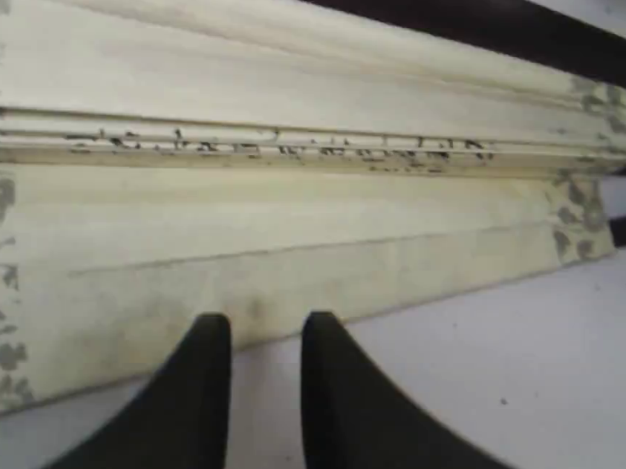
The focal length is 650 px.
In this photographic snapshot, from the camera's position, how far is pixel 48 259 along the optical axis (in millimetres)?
150

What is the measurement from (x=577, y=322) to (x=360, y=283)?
7.5cm

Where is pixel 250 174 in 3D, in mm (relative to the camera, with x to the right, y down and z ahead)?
(-16, -16, 167)

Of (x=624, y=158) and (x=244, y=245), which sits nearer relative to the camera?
(x=244, y=245)

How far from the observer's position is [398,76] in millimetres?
176

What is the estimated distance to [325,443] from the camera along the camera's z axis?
0.09 meters

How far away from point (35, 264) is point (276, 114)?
0.07 meters

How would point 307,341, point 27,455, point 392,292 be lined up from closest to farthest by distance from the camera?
point 307,341, point 27,455, point 392,292

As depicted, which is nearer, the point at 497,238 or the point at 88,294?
the point at 88,294

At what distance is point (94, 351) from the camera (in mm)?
153

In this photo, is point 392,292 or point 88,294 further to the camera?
point 392,292

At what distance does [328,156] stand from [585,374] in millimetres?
106

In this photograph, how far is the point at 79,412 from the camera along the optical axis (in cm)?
15.3

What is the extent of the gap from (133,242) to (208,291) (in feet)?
0.07

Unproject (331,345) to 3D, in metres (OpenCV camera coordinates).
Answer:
(0.003, 0.017, 0.102)

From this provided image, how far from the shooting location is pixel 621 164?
0.689 feet

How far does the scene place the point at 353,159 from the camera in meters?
0.17

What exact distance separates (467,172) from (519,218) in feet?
0.08

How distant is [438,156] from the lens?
178mm

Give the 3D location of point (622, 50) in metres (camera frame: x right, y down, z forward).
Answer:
(0.100, -0.060, 0.219)

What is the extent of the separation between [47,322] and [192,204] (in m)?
0.04

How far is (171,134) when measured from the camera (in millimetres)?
149

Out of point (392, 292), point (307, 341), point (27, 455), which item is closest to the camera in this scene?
point (307, 341)
